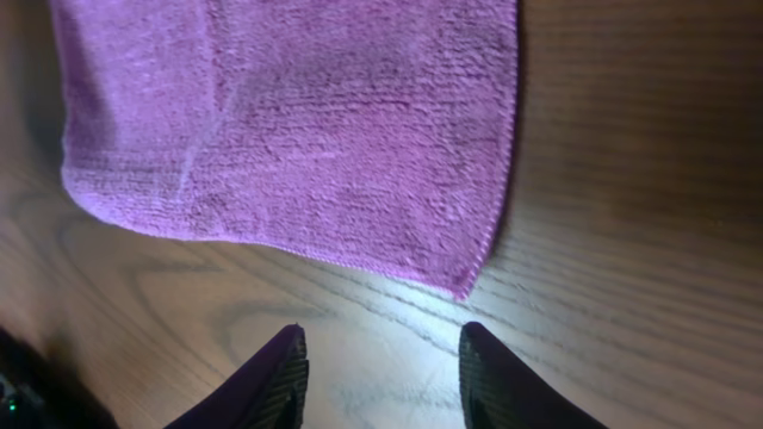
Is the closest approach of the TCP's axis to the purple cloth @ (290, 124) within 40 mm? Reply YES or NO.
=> NO
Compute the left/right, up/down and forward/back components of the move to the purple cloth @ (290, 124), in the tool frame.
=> 38 mm to the left / 37 mm up / 94 mm forward
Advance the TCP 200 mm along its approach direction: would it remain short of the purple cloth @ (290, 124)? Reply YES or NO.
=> NO
